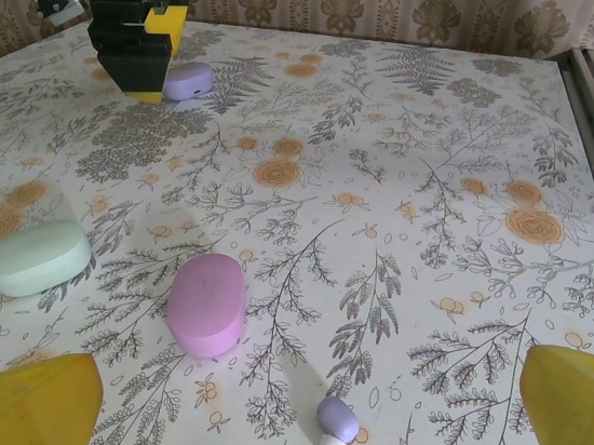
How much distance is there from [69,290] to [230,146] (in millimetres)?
186

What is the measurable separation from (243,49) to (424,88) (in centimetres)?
25.5

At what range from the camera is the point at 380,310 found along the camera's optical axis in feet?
0.825

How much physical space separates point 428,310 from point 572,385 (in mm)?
180

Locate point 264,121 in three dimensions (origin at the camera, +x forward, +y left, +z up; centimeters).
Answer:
(42.3, 3.3, 10.2)

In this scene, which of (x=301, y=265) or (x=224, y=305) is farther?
(x=301, y=265)

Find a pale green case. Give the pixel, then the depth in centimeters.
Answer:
[35, 257], 25.2 centimeters

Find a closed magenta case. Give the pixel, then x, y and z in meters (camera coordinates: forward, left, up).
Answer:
(208, 304), at (0.224, 0.047, -0.043)

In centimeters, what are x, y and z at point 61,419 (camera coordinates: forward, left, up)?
(7.9, 4.4, -3.7)

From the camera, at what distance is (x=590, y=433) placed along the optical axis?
0.232 feet

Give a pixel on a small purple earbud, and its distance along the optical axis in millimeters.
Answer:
(338, 417), 192 millimeters

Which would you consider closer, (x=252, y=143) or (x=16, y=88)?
(x=252, y=143)

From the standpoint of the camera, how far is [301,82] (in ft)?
1.612

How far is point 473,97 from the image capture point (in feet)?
1.501

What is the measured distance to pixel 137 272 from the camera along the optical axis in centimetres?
27.6

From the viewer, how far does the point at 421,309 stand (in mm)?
252

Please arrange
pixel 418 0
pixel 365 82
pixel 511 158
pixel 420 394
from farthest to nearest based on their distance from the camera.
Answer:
pixel 418 0, pixel 365 82, pixel 511 158, pixel 420 394

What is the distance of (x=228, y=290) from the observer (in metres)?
0.231

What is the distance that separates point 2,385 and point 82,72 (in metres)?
0.538

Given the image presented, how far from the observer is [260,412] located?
8.18 inches
